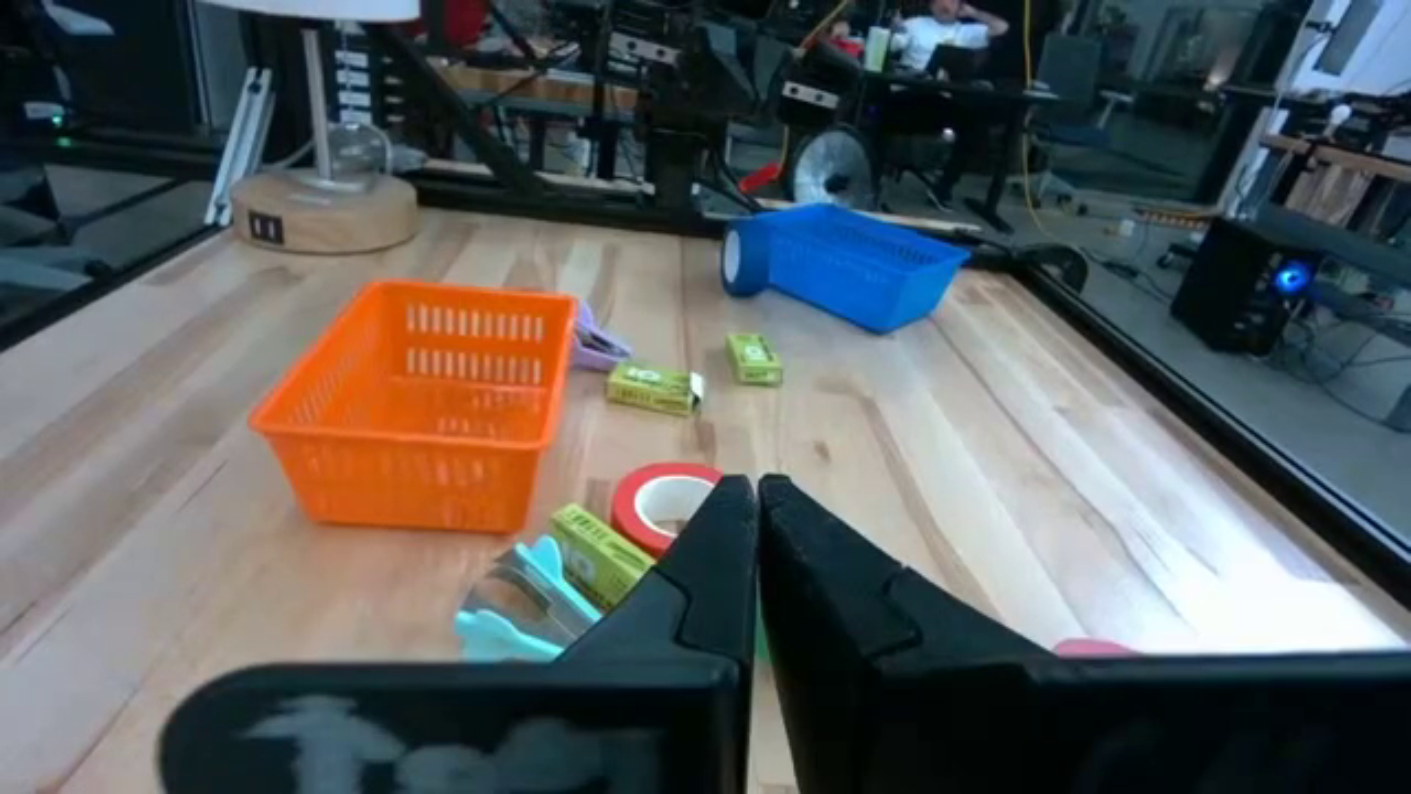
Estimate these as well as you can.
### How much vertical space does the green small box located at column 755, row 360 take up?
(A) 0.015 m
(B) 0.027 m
A

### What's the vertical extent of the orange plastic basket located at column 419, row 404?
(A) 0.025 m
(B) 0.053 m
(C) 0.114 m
B

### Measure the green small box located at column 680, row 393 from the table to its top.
0.016 m

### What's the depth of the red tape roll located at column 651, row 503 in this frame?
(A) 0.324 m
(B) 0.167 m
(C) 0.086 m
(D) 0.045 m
A

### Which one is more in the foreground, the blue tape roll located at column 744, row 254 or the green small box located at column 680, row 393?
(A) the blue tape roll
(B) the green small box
B

